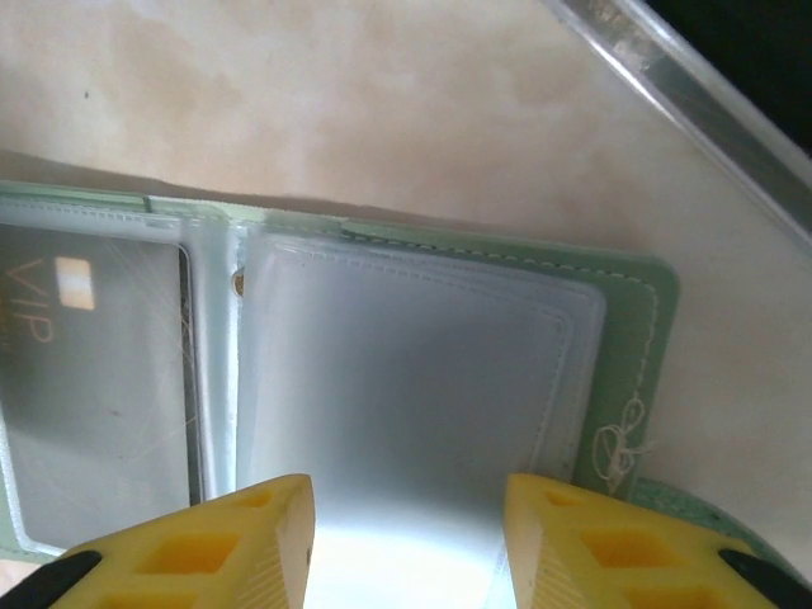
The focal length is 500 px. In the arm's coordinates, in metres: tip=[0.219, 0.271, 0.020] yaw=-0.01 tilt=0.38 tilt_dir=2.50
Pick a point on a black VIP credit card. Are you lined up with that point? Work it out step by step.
Black VIP credit card: at (99, 409)
Spot straight below the gripper: (423, 472)
Gap right in the picture ~ -0.078 m
Gap up in the picture ~ 0.006 m
Picture right, in the arm's axes = (cos(yaw), sin(yaw)) = (cos(-0.01), sin(-0.01)) = (1.000, -0.010)
Picture up, in the arm's axes = (-sin(yaw), cos(yaw)) = (0.010, 1.000)
Move = gap right * picture right + gap up * picture up = -0.078 * (1.000, -0.010) + 0.006 * (0.010, 1.000) = (-0.078, 0.007) m
Goal = tip + move = (0.219, 0.271) + (-0.078, 0.007) = (0.141, 0.278) m
Length of the move = sqrt((-0.078)**2 + 0.007**2) = 0.078 m
Lined up (within 0.02 m)? 0.078 >= 0.02, so no
